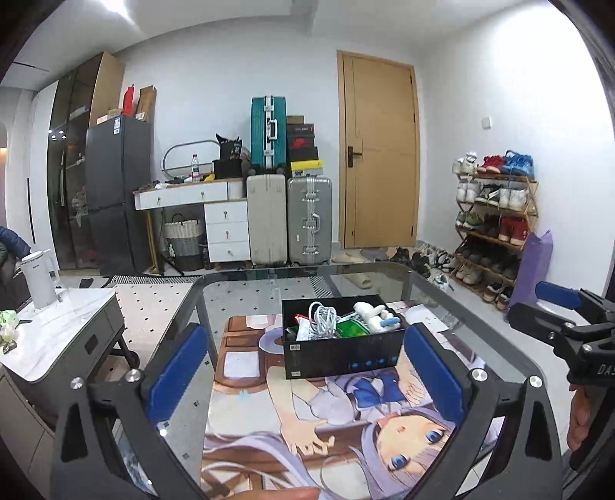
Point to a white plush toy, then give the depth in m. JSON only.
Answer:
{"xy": [375, 317], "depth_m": 0.328}

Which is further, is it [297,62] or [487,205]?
[297,62]

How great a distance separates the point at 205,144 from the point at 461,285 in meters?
2.505

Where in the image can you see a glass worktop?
(238, 292)

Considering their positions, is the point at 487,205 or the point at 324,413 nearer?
the point at 324,413

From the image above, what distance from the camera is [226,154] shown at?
1.618 meters

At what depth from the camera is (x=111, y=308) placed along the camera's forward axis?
66.1 cm

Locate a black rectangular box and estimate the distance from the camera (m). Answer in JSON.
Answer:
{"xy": [338, 356], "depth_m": 0.303}

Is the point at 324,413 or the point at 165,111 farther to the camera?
the point at 165,111

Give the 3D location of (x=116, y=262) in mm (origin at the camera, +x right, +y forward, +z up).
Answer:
(-1726, 1631, -65)

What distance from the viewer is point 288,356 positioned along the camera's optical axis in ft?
0.966

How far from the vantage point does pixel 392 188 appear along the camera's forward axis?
2313 mm

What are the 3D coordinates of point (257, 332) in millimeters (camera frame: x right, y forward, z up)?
(-91, 420, -144)

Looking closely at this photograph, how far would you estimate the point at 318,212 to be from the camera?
177.3cm

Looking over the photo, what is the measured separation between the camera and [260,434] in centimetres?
21.5

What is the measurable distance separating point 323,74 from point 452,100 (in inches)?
51.05

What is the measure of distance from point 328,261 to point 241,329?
5.021 feet

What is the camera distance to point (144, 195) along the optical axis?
154.3 centimetres

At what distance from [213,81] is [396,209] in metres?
2.337

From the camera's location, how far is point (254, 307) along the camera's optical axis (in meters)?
0.600
